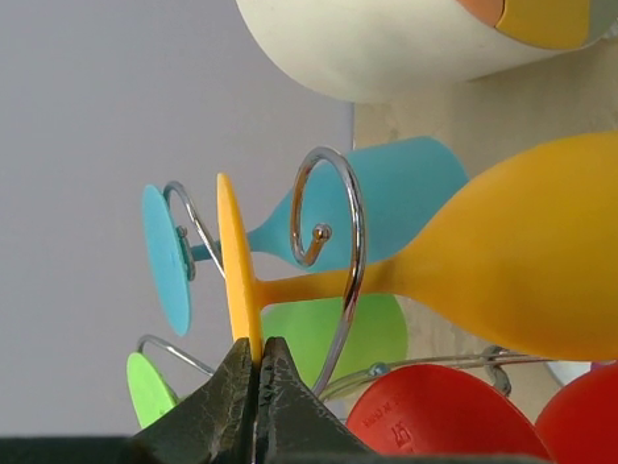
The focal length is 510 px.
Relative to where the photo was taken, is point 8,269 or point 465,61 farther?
point 8,269

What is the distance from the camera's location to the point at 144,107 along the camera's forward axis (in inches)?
20.88

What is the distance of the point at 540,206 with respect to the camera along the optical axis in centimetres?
15.4

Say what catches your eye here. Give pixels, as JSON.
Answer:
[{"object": "yellow wine glass", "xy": [575, 253]}, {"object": "wine glass rack", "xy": [359, 227]}]

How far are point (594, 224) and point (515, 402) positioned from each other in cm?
38.6

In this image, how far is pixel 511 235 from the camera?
15.4 centimetres

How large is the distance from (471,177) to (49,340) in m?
0.447

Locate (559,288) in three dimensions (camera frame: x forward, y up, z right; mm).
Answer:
(149, -16, 72)

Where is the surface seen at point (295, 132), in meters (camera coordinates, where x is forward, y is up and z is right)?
(0.632, 0.120, -0.017)

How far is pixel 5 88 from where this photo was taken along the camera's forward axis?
46.0cm

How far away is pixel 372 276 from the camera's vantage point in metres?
0.163

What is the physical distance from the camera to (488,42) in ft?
0.984

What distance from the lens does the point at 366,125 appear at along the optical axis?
0.632m

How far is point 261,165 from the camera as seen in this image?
61.0 centimetres

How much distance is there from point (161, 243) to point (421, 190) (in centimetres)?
13.9

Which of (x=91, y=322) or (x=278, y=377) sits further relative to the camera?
(x=91, y=322)

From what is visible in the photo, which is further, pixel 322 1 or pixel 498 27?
pixel 322 1

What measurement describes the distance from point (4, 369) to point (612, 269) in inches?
20.27
